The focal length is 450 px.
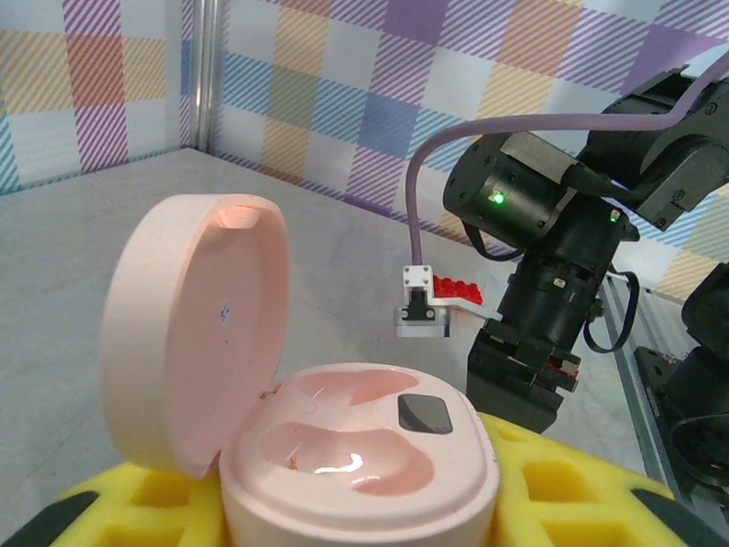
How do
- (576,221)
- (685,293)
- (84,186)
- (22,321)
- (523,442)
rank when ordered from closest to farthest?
(523,442) < (576,221) < (22,321) < (84,186) < (685,293)

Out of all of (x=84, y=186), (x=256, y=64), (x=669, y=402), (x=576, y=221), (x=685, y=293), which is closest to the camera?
(x=576, y=221)

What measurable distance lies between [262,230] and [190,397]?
34 mm

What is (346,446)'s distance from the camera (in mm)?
66

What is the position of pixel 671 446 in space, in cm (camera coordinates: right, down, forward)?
(27.2, 14.9, 38.4)

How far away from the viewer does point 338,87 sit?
73.4 cm

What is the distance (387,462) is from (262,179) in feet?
2.333

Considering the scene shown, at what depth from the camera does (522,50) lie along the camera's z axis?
0.629m

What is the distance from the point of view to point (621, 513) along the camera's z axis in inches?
2.19

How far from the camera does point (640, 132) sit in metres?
0.271

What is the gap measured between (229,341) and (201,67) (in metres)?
0.819

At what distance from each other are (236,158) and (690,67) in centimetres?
72.6

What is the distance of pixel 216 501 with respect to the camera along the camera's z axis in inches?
2.31

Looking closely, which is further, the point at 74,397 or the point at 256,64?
the point at 256,64

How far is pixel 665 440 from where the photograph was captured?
0.393 metres

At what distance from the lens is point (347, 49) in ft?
2.311

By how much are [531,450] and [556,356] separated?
8.85 inches

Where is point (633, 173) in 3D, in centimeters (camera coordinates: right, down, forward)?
(17.0, -6.2, 27.4)

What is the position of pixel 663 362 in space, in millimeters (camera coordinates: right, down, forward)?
(340, 98, 492)

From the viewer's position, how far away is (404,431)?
68mm

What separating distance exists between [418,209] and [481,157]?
483 millimetres

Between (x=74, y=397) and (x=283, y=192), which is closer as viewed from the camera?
(x=74, y=397)

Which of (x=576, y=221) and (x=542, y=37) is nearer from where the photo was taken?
(x=576, y=221)
